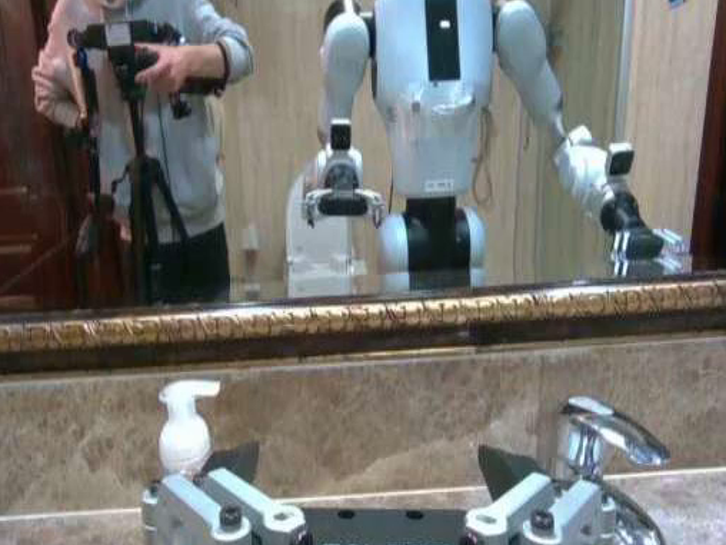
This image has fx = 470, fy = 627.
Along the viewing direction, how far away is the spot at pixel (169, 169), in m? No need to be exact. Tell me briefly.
1.30 metres.
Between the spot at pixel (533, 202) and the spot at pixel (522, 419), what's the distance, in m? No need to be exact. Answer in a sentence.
It's about 2.26 metres.
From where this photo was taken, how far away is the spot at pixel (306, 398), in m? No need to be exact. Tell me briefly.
About 0.45 metres.
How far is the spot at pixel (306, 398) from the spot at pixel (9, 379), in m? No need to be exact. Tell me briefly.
Estimated: 0.29 metres.
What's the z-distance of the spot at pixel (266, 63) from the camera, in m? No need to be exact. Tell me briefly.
Around 2.45 metres.
